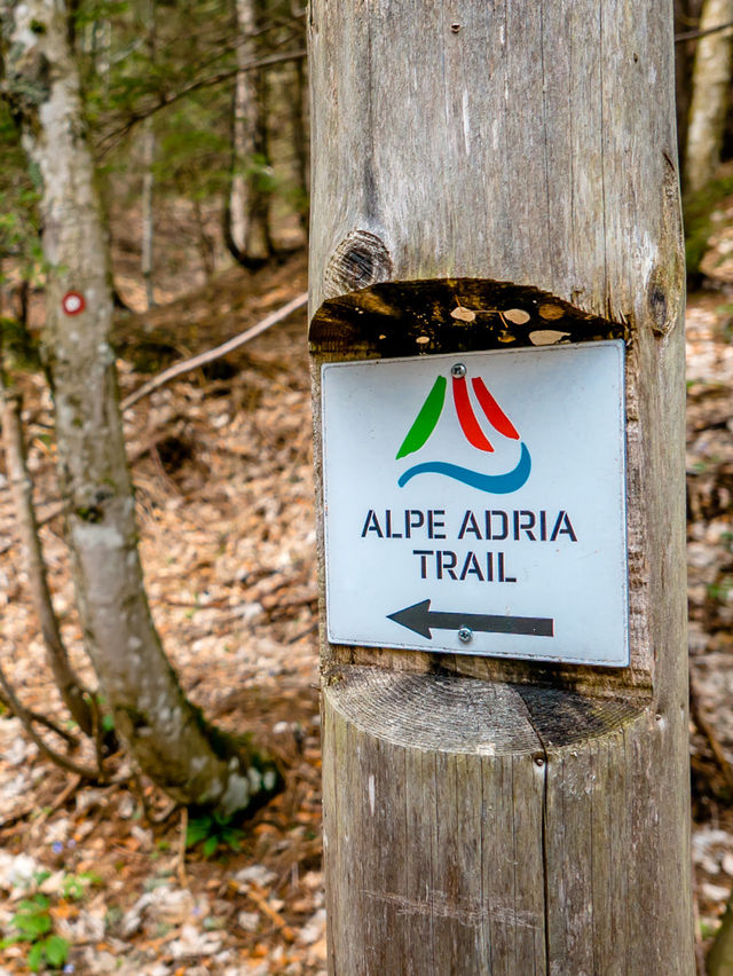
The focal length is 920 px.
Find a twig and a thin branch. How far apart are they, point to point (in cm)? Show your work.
Twig: at (214, 352), depth ≈ 168.4 cm
Thin branch: at (188, 91), depth ≈ 197.9 cm
Offset in the image plane ≈ 61.7 cm
Depth offset = 197.9 - 168.4 = 29.5 cm
Total distance = √(offset in the image plane² + depth offset²) = √(61.7² + 29.5²) = 68.4 cm
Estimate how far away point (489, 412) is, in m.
0.830
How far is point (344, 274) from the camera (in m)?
0.794
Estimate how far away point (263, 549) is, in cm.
291.8
